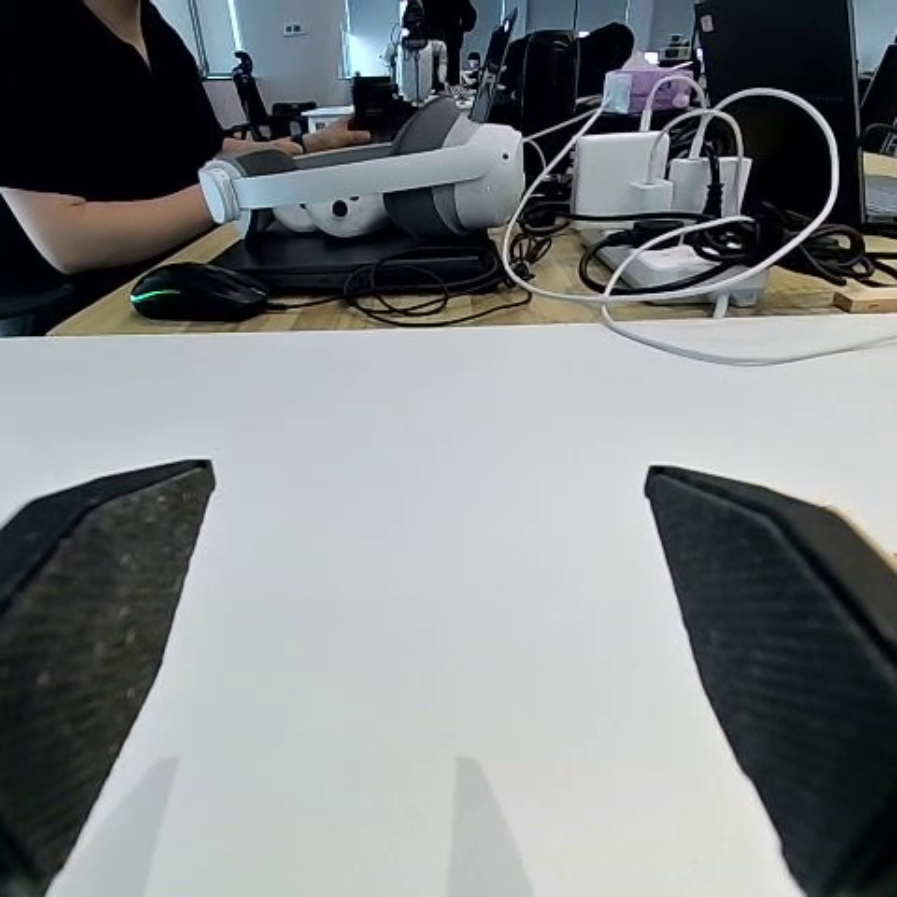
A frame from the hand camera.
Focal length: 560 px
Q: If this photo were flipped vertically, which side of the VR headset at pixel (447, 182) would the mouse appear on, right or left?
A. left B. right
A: A
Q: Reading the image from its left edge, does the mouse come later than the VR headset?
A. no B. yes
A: A
